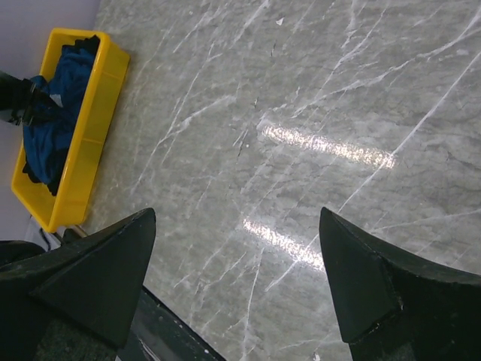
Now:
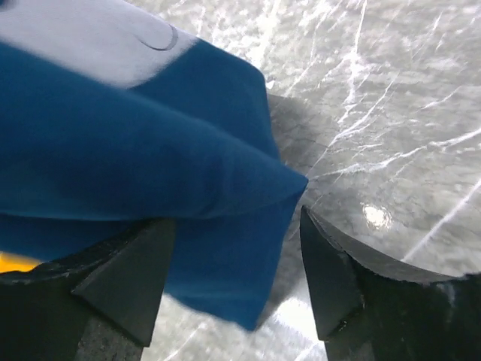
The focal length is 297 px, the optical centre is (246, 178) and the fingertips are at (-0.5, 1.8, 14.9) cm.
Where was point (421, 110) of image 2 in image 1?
[411, 29]
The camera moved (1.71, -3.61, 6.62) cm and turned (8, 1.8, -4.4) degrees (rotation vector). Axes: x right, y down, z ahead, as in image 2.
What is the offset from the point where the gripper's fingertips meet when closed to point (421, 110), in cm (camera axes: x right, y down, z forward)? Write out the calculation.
Match in image 1: (411, 29)
Lens distortion: small
Corrected for the turn = (411, 29) rotated by (-8, -1.8, 4.4) degrees = (399, 91)
Disparity in x = 399 - 421 = -22 px
Pixels from centre = 399 - 246 = 153 px
Depth = (focal length * move right - pixels from centre * move ahead) / disparity = (297 * 1.71 - 153 * 6.62) / (-22) = (507.87 - 1012.86) / (-22) = -504.99 / (-22) = 23.0 cm
Right of the camera: about 13.7 cm
Down from the camera: about -5.3 cm
Offset = (right, down, depth) - fingertips = (13.7, -5.3, 23.0) - (-0.5, 1.8, 14.9) = (14.2, -7.1, 8.1) cm
Would closing now pinch that exact spot? no
